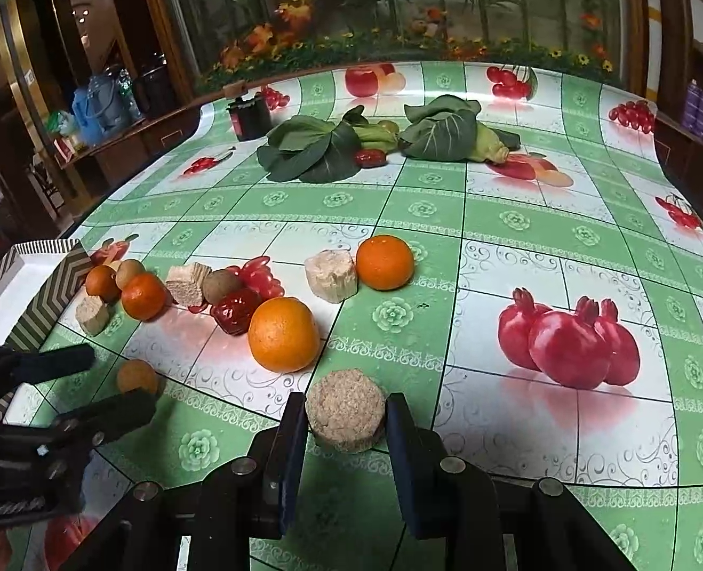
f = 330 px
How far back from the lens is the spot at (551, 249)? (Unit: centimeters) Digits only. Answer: 19.0
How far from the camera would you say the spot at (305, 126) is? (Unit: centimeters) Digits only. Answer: 30.1
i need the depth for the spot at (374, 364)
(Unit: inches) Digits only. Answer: 5.9
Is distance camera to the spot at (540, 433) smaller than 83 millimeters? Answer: No
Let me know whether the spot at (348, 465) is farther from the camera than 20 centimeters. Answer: No
